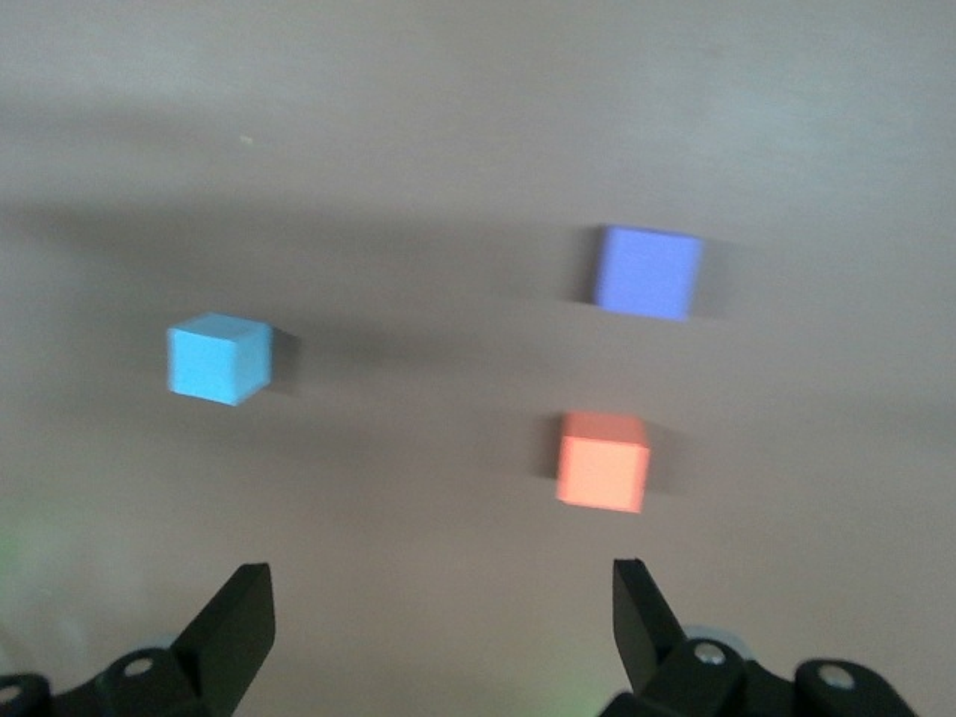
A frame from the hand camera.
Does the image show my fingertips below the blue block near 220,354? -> Yes.
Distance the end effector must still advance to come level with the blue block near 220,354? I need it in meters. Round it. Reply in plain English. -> The along-axis distance from the fingertips to the blue block near 220,354 works out to 0.33 m.
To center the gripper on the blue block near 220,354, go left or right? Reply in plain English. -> To center on the blue block near 220,354, the arm must translate left.
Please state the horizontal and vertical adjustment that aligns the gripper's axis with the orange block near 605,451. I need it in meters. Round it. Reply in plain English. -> In the gripper's frame, pointing the fingers straight at the orange block near 605,451 calls for a shift of 0.11 m right and 0.05 m down.
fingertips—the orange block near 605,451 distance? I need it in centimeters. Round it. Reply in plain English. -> The gap between the jaw tips and the orange block near 605,451 is about 32 cm.
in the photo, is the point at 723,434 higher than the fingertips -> Yes.
